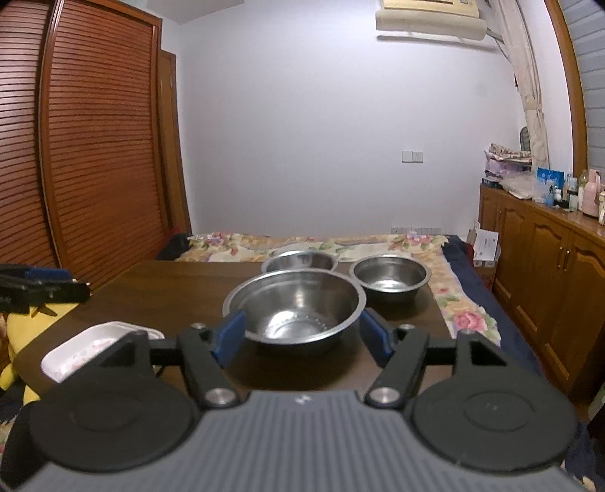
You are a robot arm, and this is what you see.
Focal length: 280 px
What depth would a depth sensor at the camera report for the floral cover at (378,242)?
4.7 feet
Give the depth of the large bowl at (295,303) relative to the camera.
1.3 feet
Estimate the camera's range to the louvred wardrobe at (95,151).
2.9 feet
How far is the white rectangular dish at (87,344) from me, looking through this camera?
1.0 feet
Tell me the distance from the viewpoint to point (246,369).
1.0 feet
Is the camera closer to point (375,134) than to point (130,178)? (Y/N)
N
